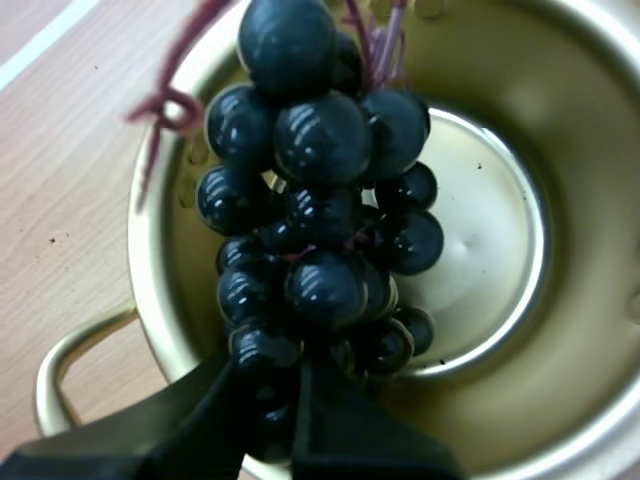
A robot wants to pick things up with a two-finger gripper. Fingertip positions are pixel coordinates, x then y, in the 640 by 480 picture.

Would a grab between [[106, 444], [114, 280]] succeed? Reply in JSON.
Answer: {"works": true}

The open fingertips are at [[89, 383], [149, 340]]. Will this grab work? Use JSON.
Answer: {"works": true}

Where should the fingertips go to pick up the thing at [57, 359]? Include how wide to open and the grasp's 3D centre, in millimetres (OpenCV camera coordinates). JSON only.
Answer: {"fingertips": [[86, 381], [152, 342]], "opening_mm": 29, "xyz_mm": [-69, 40, 130]}

